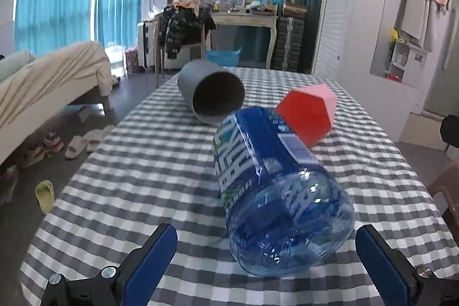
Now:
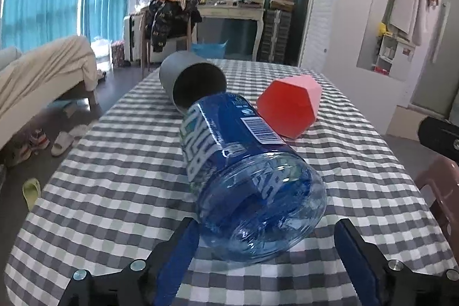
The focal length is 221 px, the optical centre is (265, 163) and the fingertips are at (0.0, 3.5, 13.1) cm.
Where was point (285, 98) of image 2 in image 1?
[303, 107]
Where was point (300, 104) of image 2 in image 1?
[316, 113]
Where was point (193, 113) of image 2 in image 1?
[228, 124]
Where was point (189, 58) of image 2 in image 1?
[208, 67]
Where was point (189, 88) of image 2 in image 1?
[209, 97]
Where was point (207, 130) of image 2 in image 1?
[242, 144]
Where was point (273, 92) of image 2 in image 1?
[291, 101]
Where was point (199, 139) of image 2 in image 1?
[233, 151]
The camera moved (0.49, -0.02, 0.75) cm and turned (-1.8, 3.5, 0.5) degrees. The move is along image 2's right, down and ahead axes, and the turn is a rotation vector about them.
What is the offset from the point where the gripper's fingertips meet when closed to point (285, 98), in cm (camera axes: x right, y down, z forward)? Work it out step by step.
Same point in image 1: (303, 107)
Lens distortion: small
Corrected for the turn = (303, 107) rotated by (1.8, -3.5, -0.5) degrees = (289, 100)
Disparity in x = 289 − 285 = 4 px, too small to triangulate
Depth by eye ≈ 22.6 cm
Right of the camera ≈ 2.1 cm
Down from the camera ≈ -6.9 cm
From the fingertips = (right, down, depth) − fingertips = (2.1, -6.9, 22.6) − (0.0, 3.5, 13.1) = (2.1, -10.4, 9.5) cm
Between the fingers? no
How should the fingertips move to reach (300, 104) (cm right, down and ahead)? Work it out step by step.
Same point in image 1: (316, 113)
Lens distortion: small
Corrected for the turn = (316, 113) rotated by (1.8, -3.5, -0.5) degrees = (302, 106)
Disparity in x = 302 − 300 = 2 px, too small to triangulate
Depth by eye ≈ 22.4 cm
Right of the camera ≈ 3.6 cm
Down from the camera ≈ -6.2 cm
From the fingertips = (right, down, depth) − fingertips = (3.6, -6.2, 22.4) − (0.0, 3.5, 13.1) = (3.6, -9.7, 9.3) cm
Between the fingers? no
